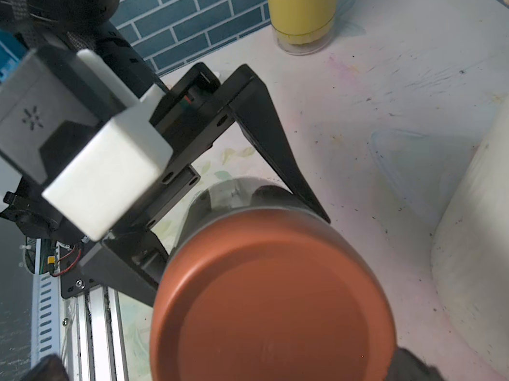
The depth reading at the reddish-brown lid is 101 millimeters.
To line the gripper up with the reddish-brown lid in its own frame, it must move 3 millimeters up.
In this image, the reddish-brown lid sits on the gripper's right.
